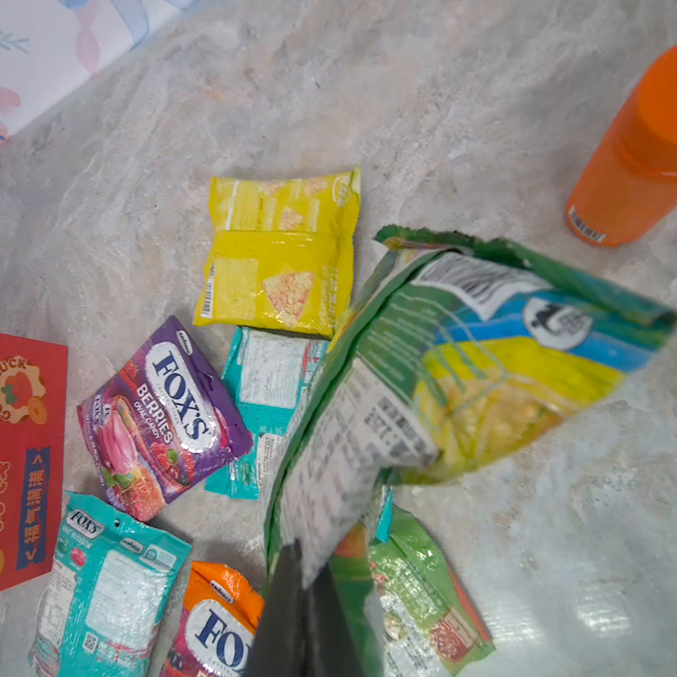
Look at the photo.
I'm curious how wide the purple packet at pixel (162, 428) is. (Unit: centimeters) Roughly is fine. 14
Tell me how far into the scene the yellow packet at pixel (278, 270) sits, measured from the camera. (Unit: centimeters) Roughly is fine. 31
The yellow packet at pixel (278, 270): how wide (centimeters)? Roughly is fine. 12
camera to the purple packet at pixel (162, 428) distance pls
(Unit: centimeters) Roughly is fine. 33
